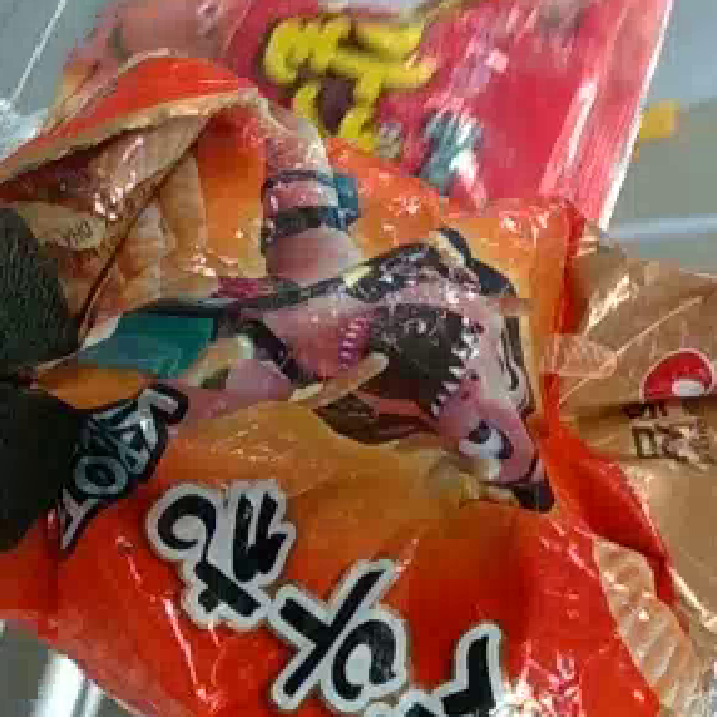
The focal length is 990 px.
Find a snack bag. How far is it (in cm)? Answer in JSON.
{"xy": [502, 91], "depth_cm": 29.0}
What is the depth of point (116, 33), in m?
0.34
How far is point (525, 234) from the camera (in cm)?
20.0
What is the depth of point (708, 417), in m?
0.20
